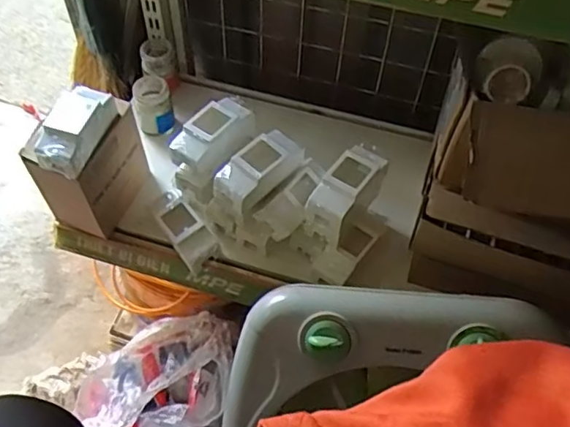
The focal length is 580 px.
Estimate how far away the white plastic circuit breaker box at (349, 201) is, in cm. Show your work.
Edge pixels: (370, 149), (312, 236)
Real span ≈ 11.8 cm
Span in pixels = √((370 - 312)² + (236 - 149)²) = 105 px
Distance from the camera = focal length × real span / span in pixels = 580 × 11.8 / 105 = 65.2 cm
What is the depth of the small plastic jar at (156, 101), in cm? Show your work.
Edge pixels: (146, 75), (157, 136)
Real span ≈ 8.6 cm
Span in pixels = √((157 - 146)² + (136 - 75)²) = 62 px
Distance from the camera = focal length × real span / span in pixels = 580 × 8.6 / 62 = 80.5 cm
